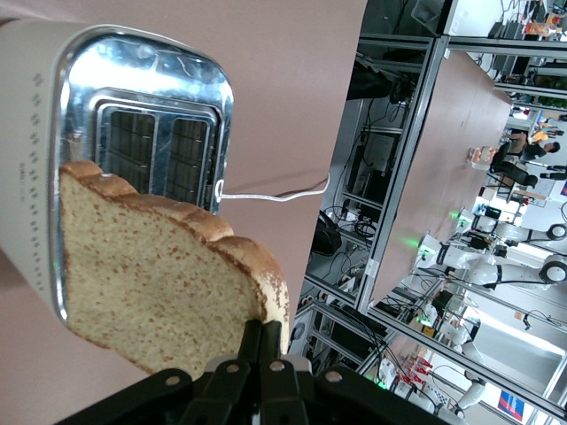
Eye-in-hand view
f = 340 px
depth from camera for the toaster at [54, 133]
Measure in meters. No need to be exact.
0.22
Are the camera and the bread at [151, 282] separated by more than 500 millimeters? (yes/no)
no
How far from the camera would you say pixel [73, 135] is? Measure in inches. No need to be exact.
9
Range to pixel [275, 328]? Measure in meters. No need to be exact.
0.15
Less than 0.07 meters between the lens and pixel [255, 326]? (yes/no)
no
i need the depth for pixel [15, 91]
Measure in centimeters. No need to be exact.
25
